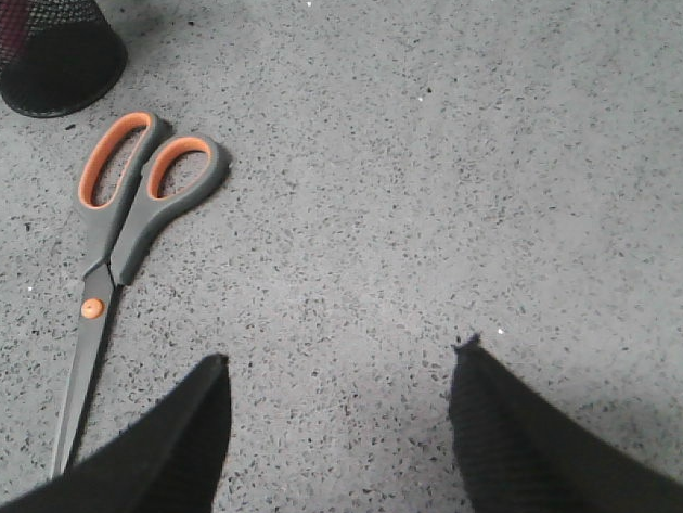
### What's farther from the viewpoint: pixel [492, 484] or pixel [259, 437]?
pixel [259, 437]

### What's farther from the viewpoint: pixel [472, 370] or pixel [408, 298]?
pixel [408, 298]

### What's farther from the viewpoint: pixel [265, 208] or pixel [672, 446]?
pixel [265, 208]

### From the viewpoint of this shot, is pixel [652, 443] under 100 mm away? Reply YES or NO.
NO

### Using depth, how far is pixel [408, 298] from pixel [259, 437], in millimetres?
92

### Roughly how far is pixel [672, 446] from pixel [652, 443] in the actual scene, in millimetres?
8

